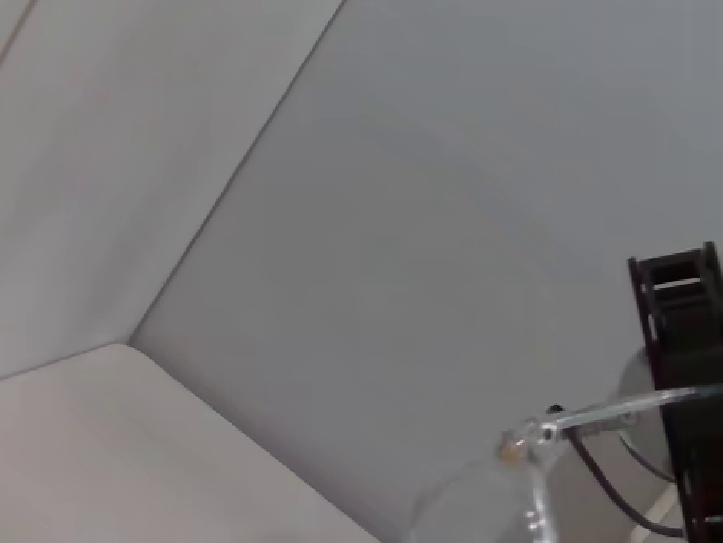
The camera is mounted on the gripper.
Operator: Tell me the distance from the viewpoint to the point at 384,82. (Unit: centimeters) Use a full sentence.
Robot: The distance from the camera to the point at 384,82 is 76.7 cm.
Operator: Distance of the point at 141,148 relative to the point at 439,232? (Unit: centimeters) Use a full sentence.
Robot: The distance from the point at 439,232 to the point at 141,148 is 26.4 cm.
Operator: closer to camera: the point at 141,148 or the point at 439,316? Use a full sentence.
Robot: Between the point at 141,148 and the point at 439,316, the one closer to the camera is the point at 141,148.
